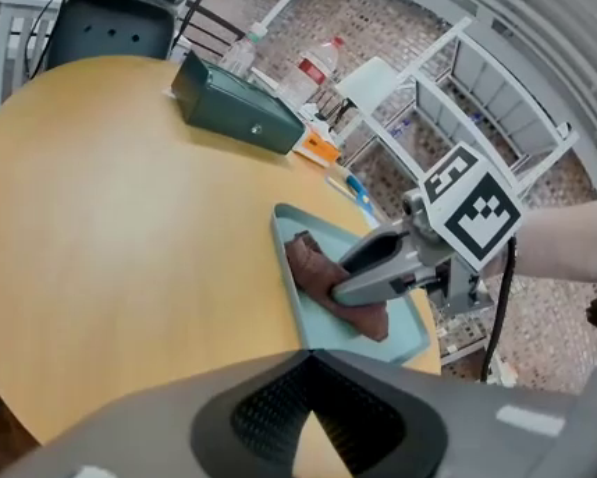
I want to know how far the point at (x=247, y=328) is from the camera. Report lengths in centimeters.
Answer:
17.2
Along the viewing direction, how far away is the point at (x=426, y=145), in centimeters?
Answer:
145.8
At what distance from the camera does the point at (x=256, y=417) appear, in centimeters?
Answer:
6.1
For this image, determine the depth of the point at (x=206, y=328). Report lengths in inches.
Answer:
5.8
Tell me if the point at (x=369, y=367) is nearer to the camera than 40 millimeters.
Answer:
no
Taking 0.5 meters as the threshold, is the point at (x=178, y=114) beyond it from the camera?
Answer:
no
